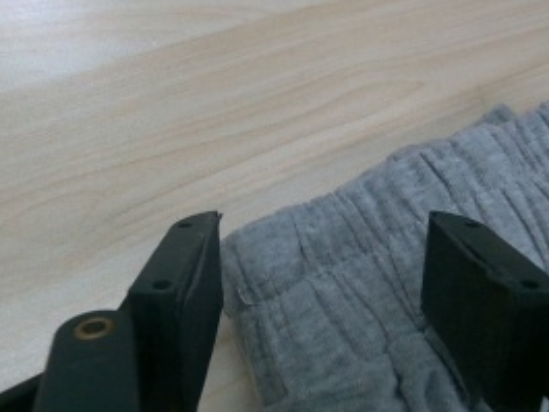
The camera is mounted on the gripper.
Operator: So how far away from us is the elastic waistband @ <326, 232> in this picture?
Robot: 109 mm
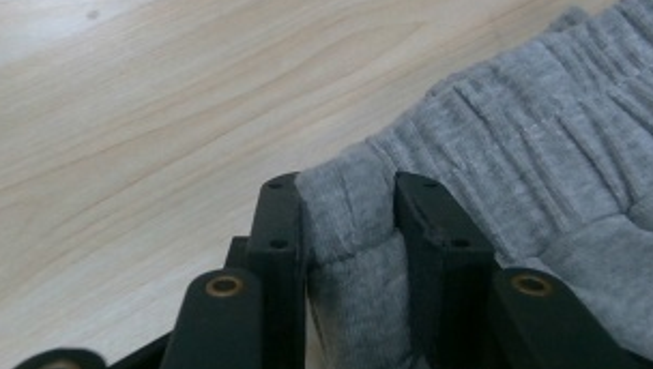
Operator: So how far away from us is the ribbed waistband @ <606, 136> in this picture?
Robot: 129 mm
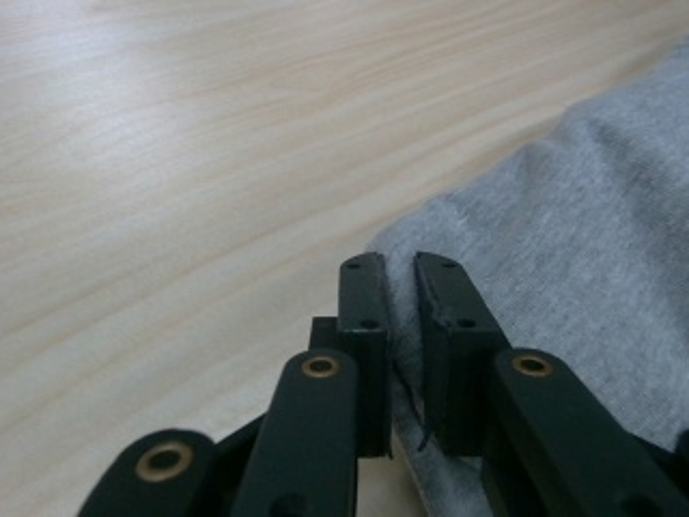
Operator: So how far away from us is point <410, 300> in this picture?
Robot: 101 mm
